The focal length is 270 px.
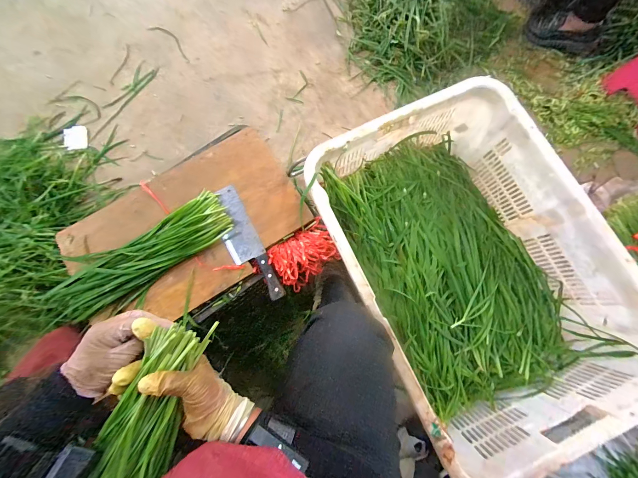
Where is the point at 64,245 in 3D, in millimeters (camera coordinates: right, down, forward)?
(-540, 13, 578)

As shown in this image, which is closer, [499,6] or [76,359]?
[76,359]

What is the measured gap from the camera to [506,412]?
56.1 cm

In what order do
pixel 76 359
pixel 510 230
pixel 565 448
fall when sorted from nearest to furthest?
pixel 76 359 < pixel 565 448 < pixel 510 230

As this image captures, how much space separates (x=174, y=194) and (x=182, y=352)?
16.11 inches

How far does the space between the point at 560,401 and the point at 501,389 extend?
105 mm

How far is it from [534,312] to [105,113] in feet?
4.66

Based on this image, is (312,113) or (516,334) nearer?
(516,334)

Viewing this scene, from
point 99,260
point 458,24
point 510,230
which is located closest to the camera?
point 99,260

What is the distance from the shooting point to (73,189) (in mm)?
868

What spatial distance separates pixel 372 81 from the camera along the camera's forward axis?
3.178ft

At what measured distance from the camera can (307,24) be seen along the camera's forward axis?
3.416 ft

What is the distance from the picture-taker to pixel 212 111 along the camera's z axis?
99.7 cm

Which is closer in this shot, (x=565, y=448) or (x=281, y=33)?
(x=565, y=448)

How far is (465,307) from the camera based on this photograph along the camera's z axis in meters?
0.61

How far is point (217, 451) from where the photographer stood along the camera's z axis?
0.30 metres

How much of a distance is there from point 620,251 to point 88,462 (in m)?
0.84

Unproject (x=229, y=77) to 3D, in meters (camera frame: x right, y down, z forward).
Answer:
(-0.330, -0.594, 1.005)

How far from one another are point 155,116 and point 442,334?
1.14 m

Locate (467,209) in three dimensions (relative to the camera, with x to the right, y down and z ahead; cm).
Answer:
(38.2, -7.6, 70.2)

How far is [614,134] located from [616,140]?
0.068ft

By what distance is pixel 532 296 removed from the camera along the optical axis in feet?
2.17

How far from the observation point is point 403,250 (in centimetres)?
63.6
